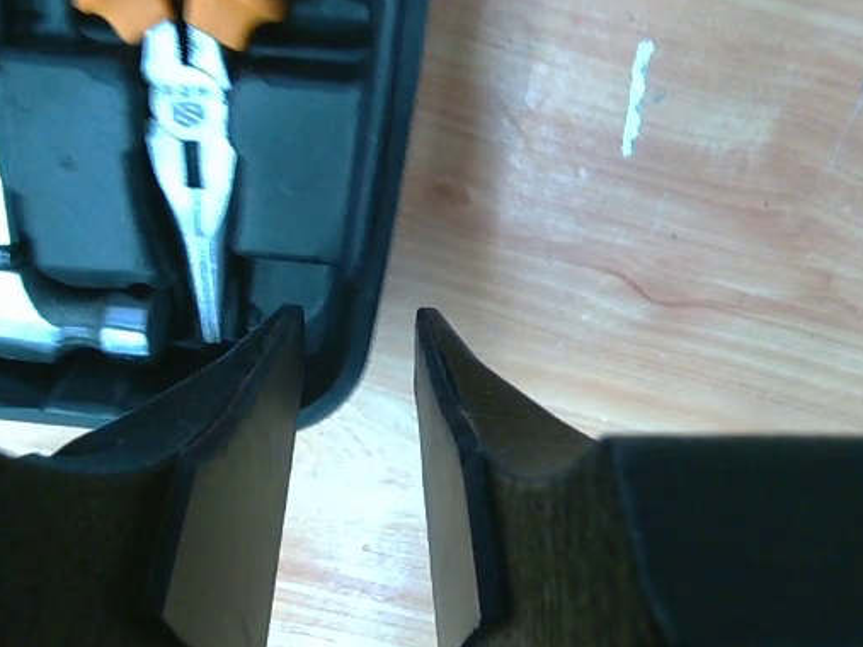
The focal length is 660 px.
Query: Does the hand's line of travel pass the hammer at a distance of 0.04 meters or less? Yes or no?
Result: no
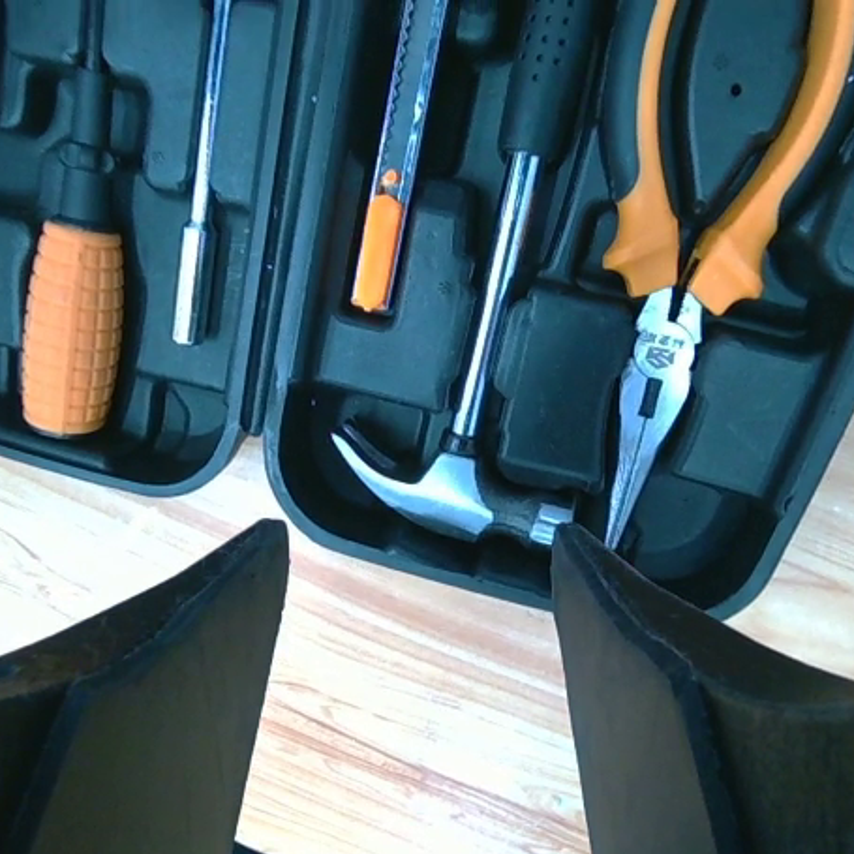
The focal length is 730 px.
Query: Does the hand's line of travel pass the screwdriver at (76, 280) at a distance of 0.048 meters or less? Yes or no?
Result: no
